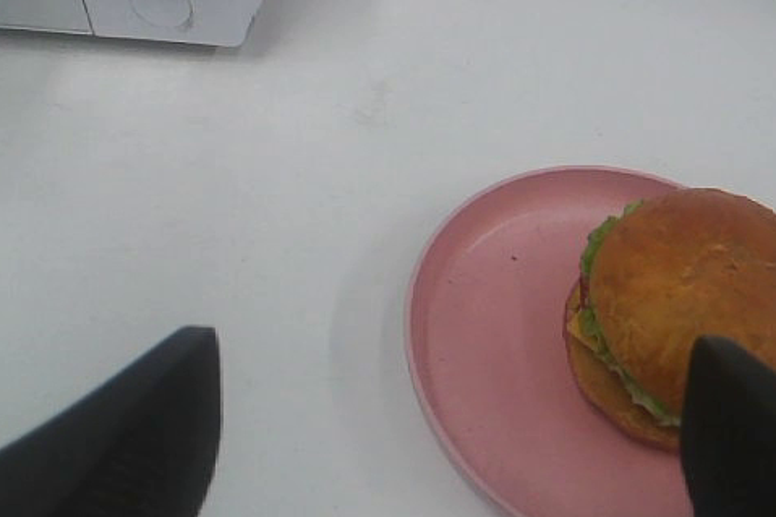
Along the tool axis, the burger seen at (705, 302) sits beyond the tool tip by 16.8 cm.
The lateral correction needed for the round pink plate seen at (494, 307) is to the right.
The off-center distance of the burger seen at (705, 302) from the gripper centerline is 9.6 cm to the right.
